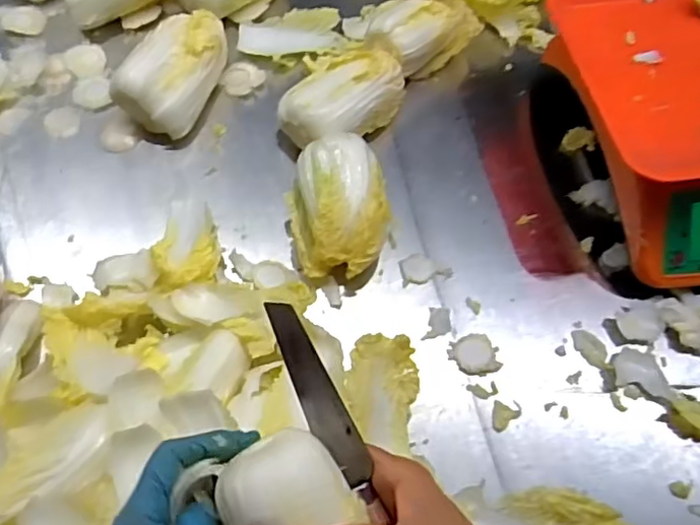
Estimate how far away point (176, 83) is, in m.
0.613
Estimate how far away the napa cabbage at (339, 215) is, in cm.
57.2
